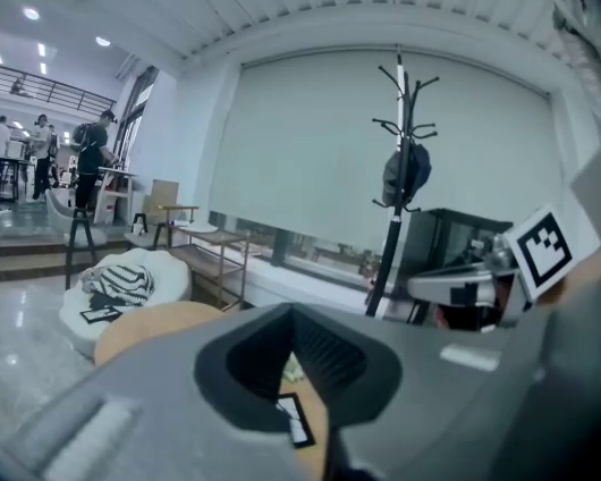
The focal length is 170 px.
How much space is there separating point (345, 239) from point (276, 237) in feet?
1.957

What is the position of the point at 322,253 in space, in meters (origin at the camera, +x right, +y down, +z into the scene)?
(0.196, 0.117, 1.520)

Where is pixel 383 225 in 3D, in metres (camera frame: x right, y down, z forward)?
(0.598, -0.100, 1.175)

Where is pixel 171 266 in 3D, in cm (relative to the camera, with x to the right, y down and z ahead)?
(-85.1, 19.2, 96.8)

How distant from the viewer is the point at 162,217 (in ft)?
4.725

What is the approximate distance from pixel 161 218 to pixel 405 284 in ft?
6.920

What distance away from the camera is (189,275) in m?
0.975

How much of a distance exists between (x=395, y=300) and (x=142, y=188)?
10.685 ft

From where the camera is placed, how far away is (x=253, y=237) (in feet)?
5.699

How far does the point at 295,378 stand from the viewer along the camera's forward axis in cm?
43.8

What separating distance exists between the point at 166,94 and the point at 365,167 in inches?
121.59

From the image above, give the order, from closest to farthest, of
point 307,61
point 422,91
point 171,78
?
point 422,91
point 307,61
point 171,78

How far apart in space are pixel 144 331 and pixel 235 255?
46.07 inches

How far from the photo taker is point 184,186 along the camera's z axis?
1.529 metres

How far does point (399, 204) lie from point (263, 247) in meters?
1.315

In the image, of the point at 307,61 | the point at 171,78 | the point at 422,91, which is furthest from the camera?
the point at 171,78

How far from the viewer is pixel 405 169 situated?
64.4 centimetres

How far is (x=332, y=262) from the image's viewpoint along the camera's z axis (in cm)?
150.3

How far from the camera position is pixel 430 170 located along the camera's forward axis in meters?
0.591

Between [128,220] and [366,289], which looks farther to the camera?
[128,220]

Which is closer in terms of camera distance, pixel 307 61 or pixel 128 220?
pixel 307 61

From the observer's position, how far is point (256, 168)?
56.74 inches

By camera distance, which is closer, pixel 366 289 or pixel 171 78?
pixel 366 289
